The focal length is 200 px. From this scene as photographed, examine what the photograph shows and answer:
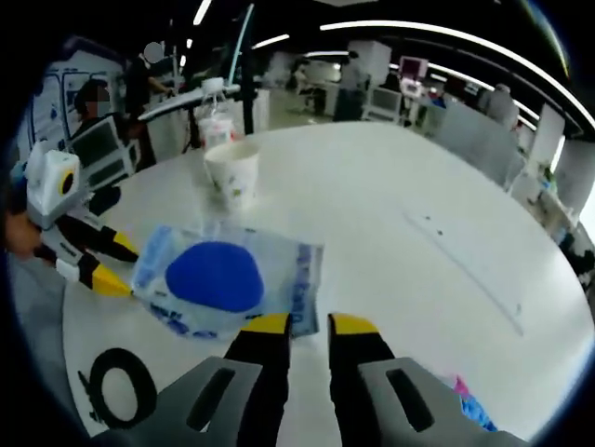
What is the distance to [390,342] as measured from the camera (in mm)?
146

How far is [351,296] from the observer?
18.1 centimetres

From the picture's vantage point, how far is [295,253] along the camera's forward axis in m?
0.201

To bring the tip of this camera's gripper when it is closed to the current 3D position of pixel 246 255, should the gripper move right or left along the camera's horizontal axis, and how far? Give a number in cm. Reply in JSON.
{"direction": "left", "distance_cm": 7.2}

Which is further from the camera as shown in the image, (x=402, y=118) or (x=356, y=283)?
(x=402, y=118)

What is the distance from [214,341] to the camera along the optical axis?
0.454ft

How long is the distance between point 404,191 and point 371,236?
0.498 ft

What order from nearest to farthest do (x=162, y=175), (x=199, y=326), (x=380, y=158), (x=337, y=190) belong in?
(x=199, y=326) < (x=337, y=190) < (x=162, y=175) < (x=380, y=158)

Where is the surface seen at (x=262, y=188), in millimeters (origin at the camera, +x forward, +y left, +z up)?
(304, 69, 60)

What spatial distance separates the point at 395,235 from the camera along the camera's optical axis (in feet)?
0.805

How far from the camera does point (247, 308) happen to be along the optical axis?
15.9cm

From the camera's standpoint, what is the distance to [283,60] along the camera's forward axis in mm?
3666

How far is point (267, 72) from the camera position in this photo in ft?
12.572

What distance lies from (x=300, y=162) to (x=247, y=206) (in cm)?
16.8

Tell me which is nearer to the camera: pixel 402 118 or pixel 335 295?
pixel 335 295

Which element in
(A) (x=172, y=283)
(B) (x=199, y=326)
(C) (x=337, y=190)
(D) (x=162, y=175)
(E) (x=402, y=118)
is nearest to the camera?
(B) (x=199, y=326)

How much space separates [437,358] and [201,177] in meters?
0.441

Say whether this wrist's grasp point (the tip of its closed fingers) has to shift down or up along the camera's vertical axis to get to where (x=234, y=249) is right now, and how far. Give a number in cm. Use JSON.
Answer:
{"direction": "up", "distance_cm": 3.2}

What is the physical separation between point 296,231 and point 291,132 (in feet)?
1.290

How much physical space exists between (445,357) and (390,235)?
0.170 meters

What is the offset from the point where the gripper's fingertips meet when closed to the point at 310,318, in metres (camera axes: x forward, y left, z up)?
(0.011, 0.008, -0.015)

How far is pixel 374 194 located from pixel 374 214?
5.6 centimetres

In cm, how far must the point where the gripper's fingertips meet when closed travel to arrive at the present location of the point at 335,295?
5.7

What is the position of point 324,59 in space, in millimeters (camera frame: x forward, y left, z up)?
(3559, -461, 4145)

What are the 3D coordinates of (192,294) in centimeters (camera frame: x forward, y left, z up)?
(16.1, 11.0, -6.6)

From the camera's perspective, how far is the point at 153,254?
0.596 feet

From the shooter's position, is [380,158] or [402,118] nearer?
[380,158]
